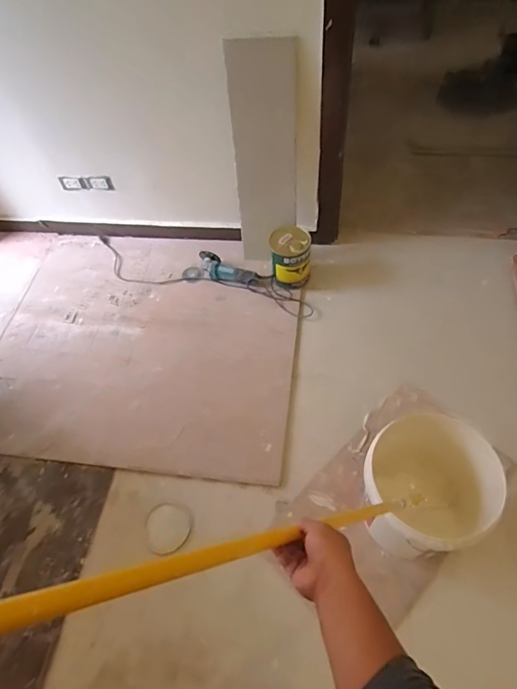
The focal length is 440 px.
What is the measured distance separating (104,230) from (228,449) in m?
1.221

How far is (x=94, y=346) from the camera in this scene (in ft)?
5.654

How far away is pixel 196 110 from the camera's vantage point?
1916 millimetres

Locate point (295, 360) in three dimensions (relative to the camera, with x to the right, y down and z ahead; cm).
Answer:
(13.5, 5.7, 162.3)

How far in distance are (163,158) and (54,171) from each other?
477 mm

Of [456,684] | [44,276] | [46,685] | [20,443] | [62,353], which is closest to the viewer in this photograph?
[46,685]

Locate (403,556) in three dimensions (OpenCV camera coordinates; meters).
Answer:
(0.399, 0.583, 1.222)

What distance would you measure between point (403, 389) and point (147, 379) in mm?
913

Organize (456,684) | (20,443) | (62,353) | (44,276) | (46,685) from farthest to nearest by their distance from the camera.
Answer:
(44,276), (62,353), (20,443), (456,684), (46,685)

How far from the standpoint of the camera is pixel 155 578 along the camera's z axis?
408mm

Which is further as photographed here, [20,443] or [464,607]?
[20,443]

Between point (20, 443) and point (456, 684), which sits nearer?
point (456, 684)

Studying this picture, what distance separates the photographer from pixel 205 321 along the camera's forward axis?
1759 millimetres

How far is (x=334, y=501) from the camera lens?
4.322 feet

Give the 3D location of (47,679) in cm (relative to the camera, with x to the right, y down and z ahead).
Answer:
(-54.4, 86.7, 114.8)

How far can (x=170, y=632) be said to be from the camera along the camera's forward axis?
1.181 m

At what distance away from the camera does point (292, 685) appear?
1.109 meters

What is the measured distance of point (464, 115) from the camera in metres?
2.381

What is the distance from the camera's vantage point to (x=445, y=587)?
4.510ft

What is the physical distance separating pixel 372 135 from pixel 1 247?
206.9 cm

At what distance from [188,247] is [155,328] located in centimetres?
46.7

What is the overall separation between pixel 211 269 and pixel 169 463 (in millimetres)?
804

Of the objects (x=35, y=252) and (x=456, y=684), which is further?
(x=35, y=252)
